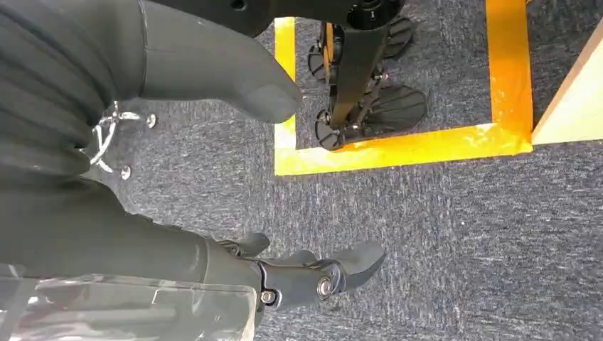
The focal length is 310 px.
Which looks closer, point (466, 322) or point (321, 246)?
point (466, 322)

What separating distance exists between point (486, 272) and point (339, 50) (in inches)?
17.38

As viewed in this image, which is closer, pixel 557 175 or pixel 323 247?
pixel 557 175

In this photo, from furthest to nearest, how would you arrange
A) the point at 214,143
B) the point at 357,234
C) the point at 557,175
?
the point at 214,143 > the point at 357,234 > the point at 557,175

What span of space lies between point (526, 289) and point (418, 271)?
166 mm

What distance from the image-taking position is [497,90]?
0.539m

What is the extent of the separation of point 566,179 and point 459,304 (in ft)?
0.878

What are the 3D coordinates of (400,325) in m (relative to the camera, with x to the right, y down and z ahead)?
(0.185, 0.286, 0.573)

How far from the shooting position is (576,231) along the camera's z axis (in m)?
0.469

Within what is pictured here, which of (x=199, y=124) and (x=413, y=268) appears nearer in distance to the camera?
(x=413, y=268)

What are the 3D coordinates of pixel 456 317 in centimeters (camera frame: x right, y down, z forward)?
(26.9, 25.4, 53.3)

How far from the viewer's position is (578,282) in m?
0.462

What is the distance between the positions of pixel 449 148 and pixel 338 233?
0.275 m

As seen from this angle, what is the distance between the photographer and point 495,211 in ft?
1.711

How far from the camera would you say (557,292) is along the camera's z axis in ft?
1.550

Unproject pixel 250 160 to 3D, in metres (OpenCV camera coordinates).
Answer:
(-0.131, -0.032, 0.790)

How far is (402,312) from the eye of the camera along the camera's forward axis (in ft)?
1.886

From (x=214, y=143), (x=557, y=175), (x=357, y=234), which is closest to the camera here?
(x=557, y=175)

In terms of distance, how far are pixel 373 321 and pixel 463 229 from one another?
246 mm

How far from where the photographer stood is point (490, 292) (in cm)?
51.3

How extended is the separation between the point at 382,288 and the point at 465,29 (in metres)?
0.520

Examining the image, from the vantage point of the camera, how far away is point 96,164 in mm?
1105

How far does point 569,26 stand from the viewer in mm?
500
